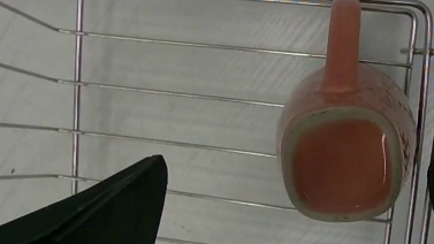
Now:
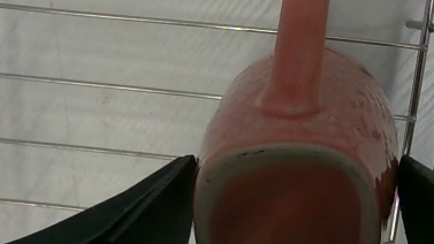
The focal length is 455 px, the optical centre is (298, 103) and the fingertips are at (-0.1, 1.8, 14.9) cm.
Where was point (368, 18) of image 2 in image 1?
[369, 44]
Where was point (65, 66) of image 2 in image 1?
[143, 81]
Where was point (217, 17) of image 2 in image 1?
[258, 44]
